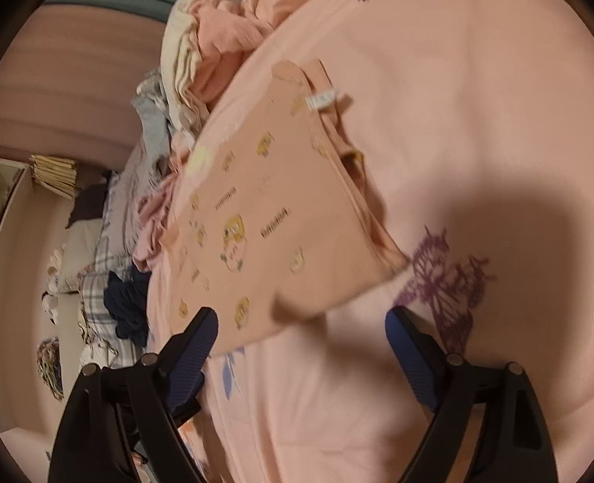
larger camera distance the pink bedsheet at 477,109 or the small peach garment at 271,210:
small peach garment
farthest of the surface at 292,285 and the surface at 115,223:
surface at 115,223
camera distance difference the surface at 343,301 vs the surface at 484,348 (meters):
0.054
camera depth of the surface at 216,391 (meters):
0.217
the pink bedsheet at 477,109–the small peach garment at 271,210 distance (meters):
0.157
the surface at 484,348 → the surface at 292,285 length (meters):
0.116
